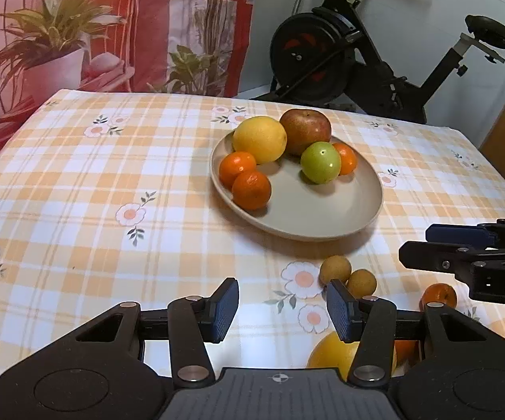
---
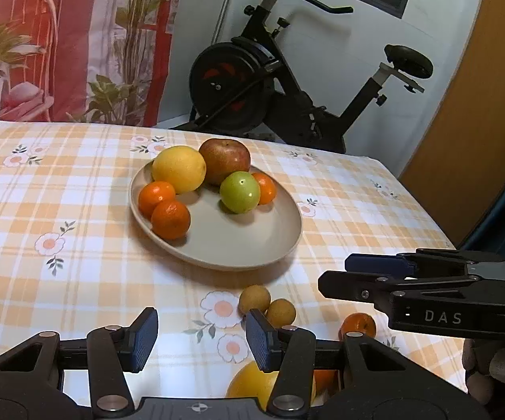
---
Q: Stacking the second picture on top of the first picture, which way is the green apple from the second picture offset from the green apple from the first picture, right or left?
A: left
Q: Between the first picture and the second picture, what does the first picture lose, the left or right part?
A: right
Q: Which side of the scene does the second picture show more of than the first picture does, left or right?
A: right
